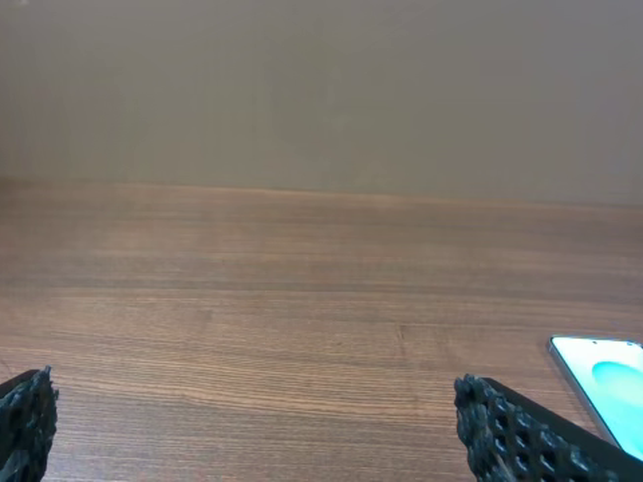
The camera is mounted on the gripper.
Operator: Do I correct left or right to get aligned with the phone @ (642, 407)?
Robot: right
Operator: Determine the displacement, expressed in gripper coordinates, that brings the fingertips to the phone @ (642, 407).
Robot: right: 0.261 m, down: 0.161 m, forward: 0.147 m
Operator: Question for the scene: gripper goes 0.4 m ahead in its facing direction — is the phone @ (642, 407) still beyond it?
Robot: no
